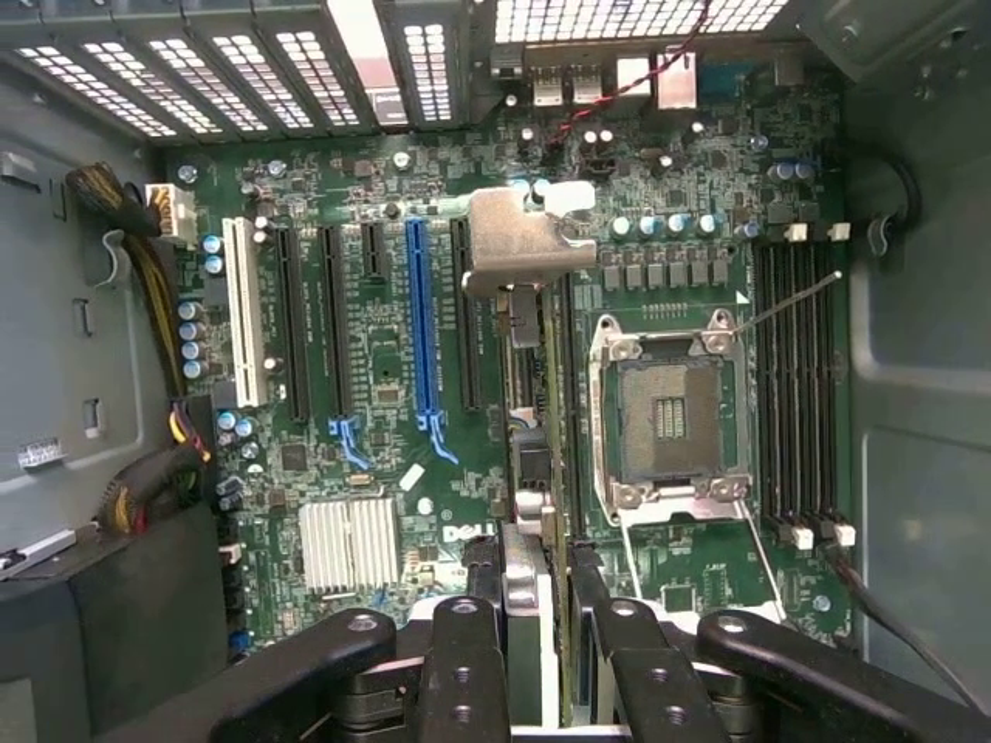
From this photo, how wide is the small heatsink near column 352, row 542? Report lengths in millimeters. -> 46 mm
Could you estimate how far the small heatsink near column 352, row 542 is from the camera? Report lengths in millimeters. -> 287 mm
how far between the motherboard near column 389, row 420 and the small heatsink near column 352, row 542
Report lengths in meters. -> 0.060 m
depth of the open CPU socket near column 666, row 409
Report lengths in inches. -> 11.6 in
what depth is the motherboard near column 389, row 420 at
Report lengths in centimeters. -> 29.3 cm
